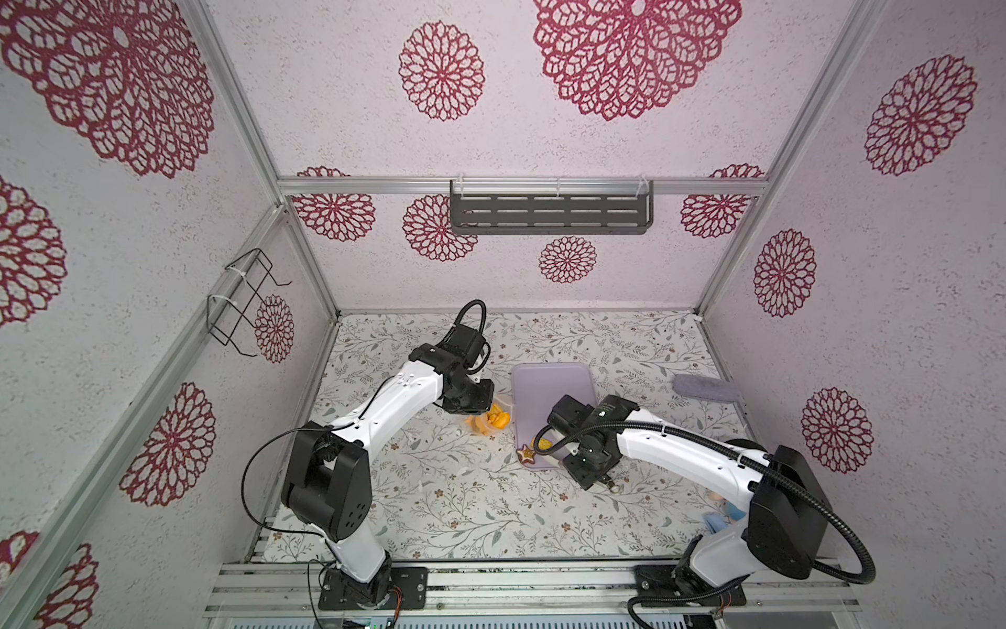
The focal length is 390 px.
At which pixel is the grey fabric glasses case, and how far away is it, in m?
(699, 387), 1.020 m
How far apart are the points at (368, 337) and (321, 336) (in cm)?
18.2
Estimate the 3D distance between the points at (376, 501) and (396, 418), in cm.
43.6
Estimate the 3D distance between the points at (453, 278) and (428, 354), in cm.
59.7
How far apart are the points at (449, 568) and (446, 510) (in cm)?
11.5
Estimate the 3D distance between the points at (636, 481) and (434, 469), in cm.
46.8
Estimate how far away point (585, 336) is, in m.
1.182
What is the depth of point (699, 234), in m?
1.084
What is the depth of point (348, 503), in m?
0.460
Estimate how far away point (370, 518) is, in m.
0.840
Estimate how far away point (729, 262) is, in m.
1.113
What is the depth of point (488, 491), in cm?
87.9
